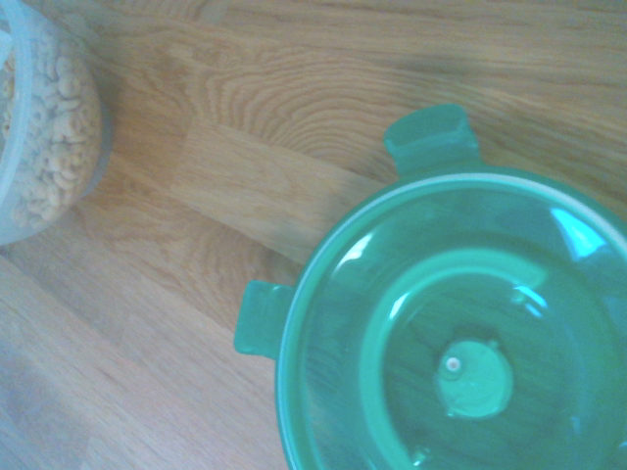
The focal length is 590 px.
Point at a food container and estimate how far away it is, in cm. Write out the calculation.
Pixel: (38, 126)
Edge pixels: (55, 25), (55, 220)
Size in pixels = 220 - 25 = 195 px
Actual size ≈ 11.2 cm
Depth = focal length · actual size / size in pixels = 590 · 11.2 / 195 = 33.9 cm
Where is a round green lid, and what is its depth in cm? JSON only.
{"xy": [461, 343], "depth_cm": 23.6}
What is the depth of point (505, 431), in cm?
22.6
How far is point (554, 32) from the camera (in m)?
0.229
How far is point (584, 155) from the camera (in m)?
0.219
